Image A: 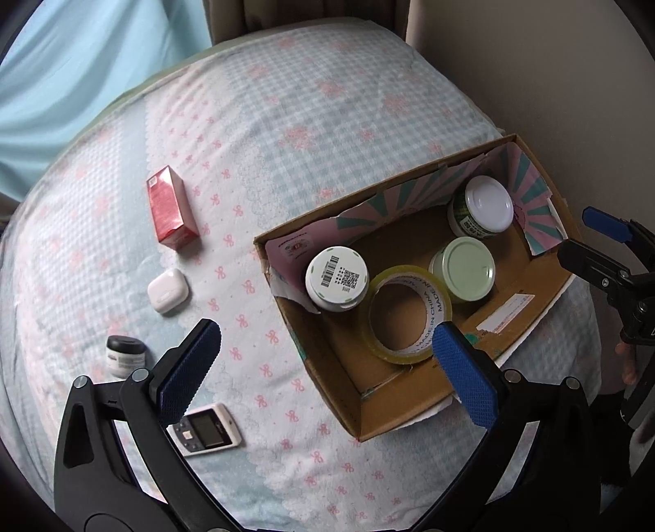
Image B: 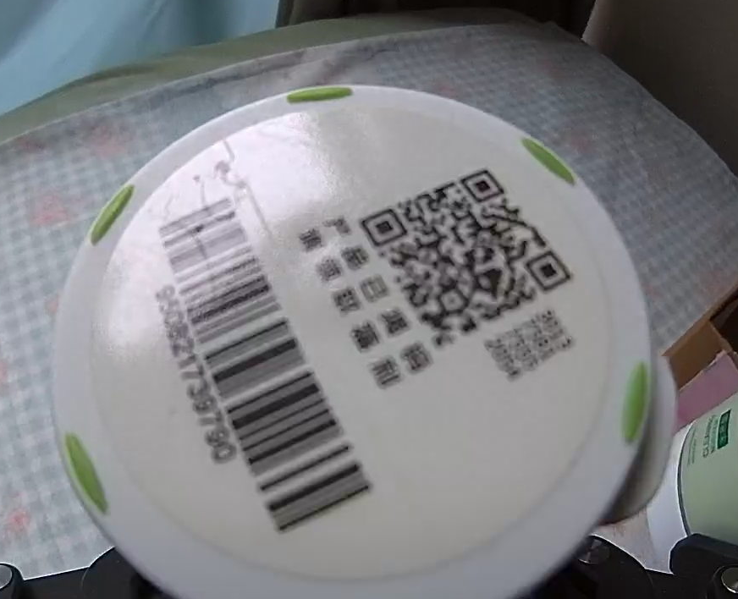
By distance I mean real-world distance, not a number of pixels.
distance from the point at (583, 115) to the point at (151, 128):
49.2 centimetres
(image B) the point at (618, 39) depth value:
82.4 centimetres
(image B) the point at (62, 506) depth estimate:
26.2 centimetres
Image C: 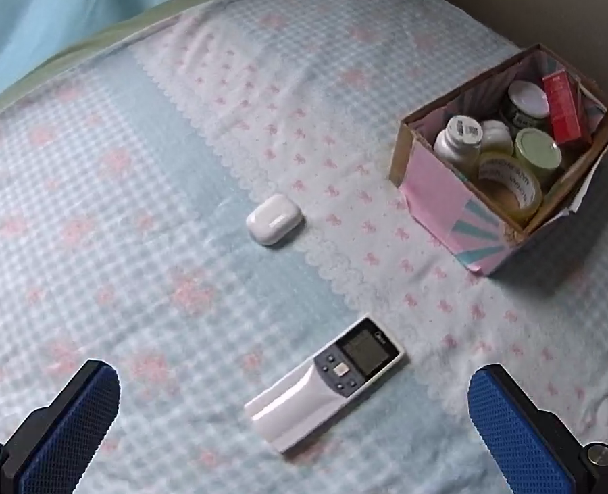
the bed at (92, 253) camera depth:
44.2 centimetres
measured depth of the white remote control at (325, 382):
37.1 centimetres
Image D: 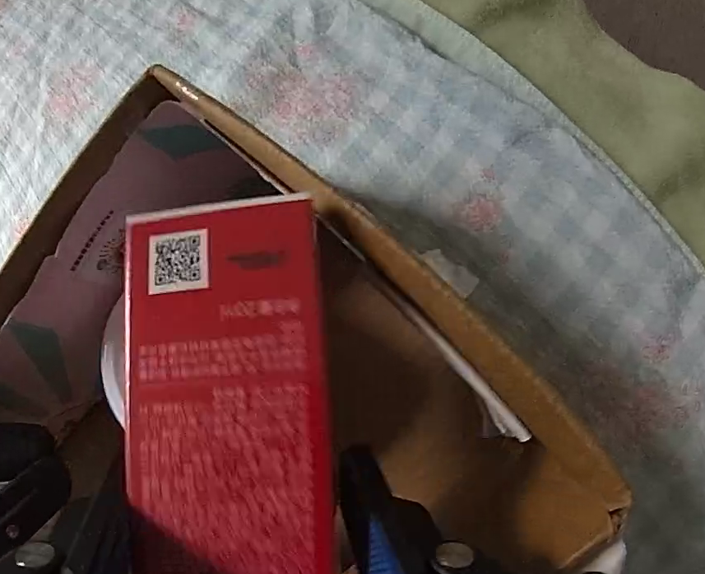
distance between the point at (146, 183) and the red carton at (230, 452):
11.0 centimetres
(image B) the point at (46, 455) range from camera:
27.7 centimetres
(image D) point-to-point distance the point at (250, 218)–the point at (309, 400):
3.2 centimetres
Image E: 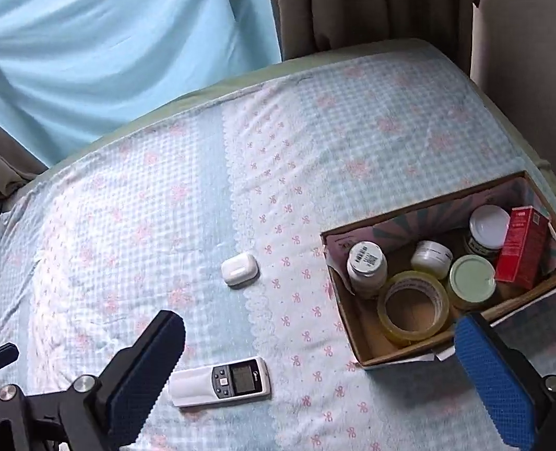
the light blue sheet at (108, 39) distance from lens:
79.8 centimetres
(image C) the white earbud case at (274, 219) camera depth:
45.2 centimetres
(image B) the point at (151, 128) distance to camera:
45.9 centimetres
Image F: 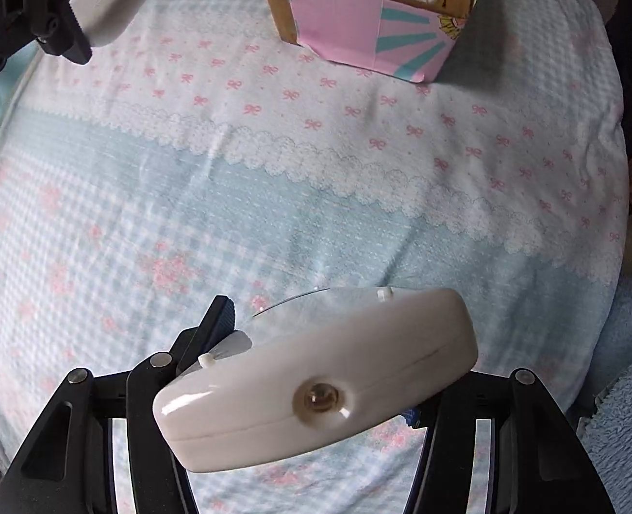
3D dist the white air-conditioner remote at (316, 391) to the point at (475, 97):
31.0 centimetres
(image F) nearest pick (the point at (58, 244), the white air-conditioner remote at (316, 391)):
the white air-conditioner remote at (316, 391)
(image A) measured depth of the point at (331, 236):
22.6 centimetres
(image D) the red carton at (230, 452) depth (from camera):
7.5 centimetres
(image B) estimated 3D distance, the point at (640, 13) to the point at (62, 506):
106.2 centimetres
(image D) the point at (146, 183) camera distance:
15.3 centimetres
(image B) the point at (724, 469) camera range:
11.5 centimetres
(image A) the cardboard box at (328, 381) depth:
16.7 centimetres
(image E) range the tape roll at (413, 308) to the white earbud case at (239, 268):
26.9 centimetres
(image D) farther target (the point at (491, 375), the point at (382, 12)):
the point at (382, 12)
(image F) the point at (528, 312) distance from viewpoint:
23.5 centimetres
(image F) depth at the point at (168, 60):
26.0 centimetres
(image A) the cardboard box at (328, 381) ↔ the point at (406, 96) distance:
42.1 centimetres
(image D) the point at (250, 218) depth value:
8.6 centimetres
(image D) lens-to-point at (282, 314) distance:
8.1 centimetres
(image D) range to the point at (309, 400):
7.9 centimetres
